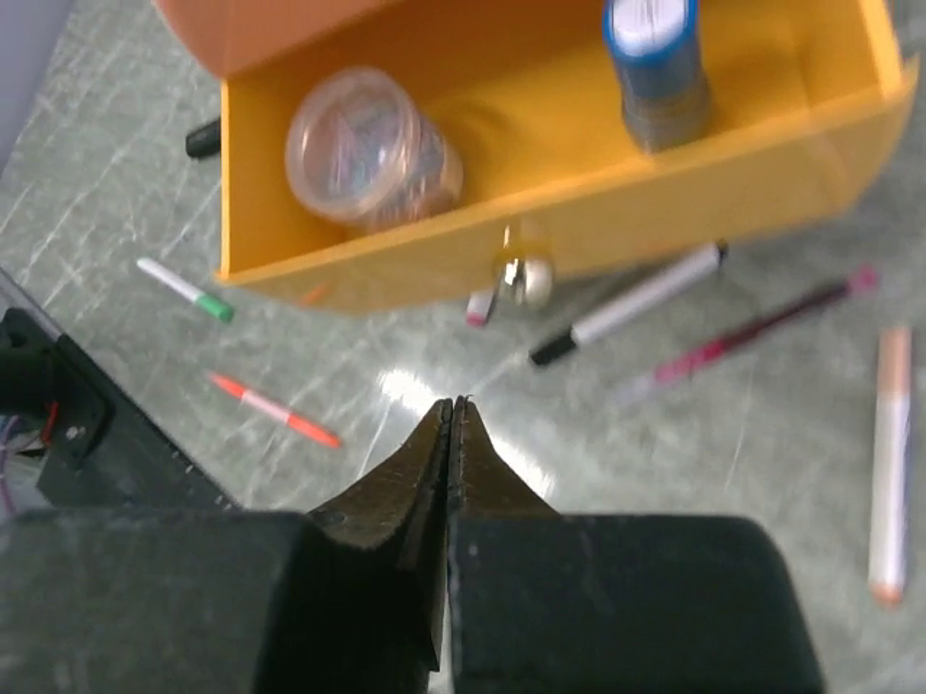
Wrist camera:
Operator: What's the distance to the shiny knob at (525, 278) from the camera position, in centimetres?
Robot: 19.7 cm
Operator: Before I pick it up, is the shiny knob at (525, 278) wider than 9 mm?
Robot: yes
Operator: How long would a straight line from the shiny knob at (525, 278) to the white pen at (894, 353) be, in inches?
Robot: 7.6 in
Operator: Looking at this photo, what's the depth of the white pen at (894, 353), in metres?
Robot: 0.263 m
